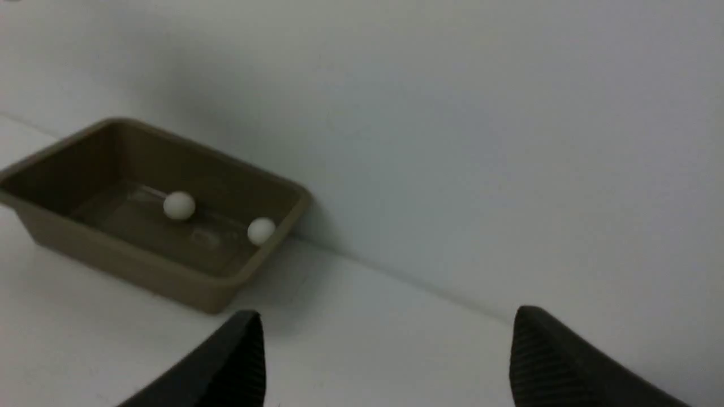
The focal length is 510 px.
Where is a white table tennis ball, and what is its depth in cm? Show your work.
Position in the image: (257, 232)
Opposite edges: (249, 240), (270, 219)
Apparent span = sqrt((270 - 249)**2 + (240 - 219)**2) = 30 px
True span ~ 3.9 cm
Depth = focal length * true span / apparent span = 510 * 3.9 / 30 = 66.3 cm
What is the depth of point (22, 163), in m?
0.595
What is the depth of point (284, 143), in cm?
67.4
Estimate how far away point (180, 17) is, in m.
0.619
